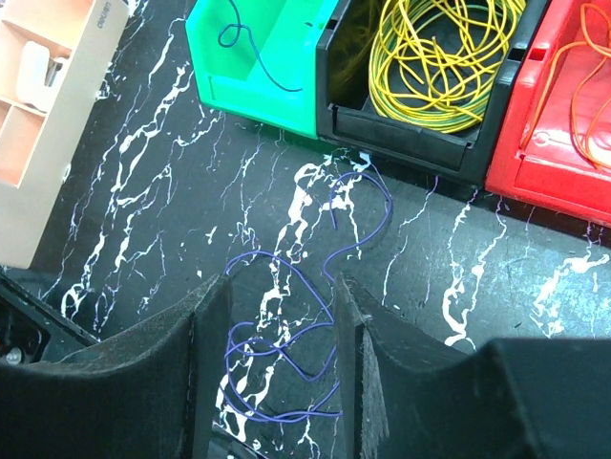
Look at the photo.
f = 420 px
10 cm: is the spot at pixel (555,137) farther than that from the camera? Yes
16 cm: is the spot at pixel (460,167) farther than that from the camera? Yes
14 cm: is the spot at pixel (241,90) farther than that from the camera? Yes
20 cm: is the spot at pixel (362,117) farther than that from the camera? Yes
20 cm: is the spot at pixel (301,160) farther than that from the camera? Yes
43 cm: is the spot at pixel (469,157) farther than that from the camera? No
